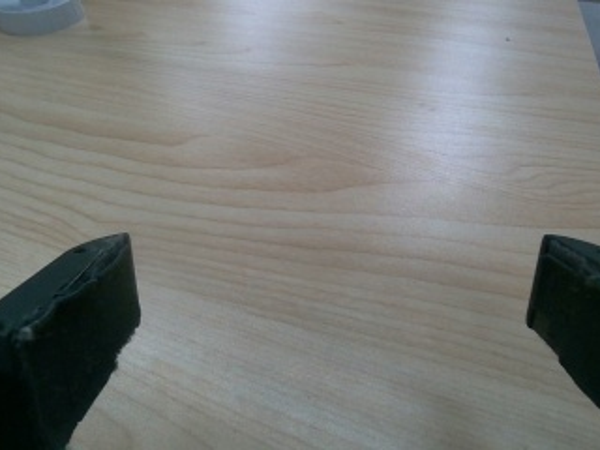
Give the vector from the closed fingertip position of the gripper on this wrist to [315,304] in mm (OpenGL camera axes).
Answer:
(-3, -20, -25)

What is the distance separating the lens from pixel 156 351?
0.126 m

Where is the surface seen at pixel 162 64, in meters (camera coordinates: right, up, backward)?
(-0.086, 0.101, -0.255)

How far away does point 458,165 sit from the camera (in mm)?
188

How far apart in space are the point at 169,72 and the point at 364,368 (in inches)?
8.29

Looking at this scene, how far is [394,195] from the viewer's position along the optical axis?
0.569 feet

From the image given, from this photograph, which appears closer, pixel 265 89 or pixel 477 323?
pixel 477 323

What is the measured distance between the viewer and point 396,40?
0.279m

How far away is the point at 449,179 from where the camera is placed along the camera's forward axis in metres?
0.181

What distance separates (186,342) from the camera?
0.421 feet

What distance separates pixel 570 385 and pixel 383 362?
0.055m

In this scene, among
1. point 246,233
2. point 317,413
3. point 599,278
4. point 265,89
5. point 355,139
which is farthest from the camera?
point 265,89

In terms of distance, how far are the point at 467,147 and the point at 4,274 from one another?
20.3cm

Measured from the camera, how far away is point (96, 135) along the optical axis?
20.3 centimetres

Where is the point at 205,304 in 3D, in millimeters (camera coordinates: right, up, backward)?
(-32, -27, -137)

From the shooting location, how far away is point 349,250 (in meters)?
0.153

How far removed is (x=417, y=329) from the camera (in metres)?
0.131

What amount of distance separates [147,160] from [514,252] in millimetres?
162

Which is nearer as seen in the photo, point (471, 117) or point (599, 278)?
point (599, 278)

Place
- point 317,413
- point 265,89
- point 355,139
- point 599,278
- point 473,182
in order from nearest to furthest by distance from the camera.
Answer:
point 599,278 < point 317,413 < point 473,182 < point 355,139 < point 265,89

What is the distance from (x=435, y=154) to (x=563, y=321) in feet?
0.408

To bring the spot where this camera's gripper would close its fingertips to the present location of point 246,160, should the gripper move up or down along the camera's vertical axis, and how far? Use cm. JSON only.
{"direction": "up", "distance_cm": 3.6}

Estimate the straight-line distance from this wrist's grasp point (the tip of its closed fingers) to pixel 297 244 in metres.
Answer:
0.044

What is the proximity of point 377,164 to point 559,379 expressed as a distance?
109mm

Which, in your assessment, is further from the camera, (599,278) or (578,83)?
(578,83)

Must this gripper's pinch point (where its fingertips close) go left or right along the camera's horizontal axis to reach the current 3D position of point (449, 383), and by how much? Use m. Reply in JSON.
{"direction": "right", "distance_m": 0.035}

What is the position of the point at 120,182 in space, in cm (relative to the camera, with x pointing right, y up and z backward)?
(-7.9, 1.9, -17.9)
